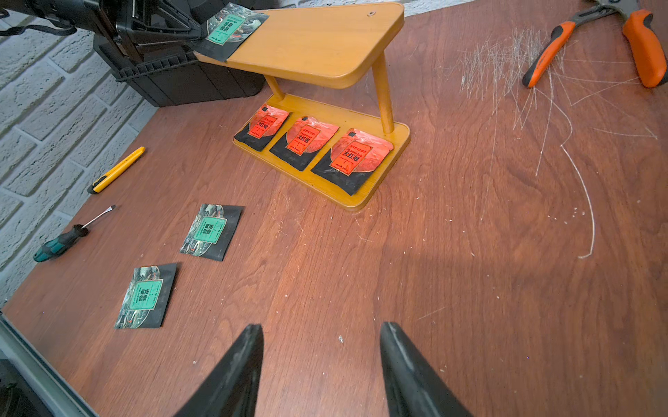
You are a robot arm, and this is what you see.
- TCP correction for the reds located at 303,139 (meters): left: 0.03, up: 0.01
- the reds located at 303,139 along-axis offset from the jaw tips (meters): 0.31
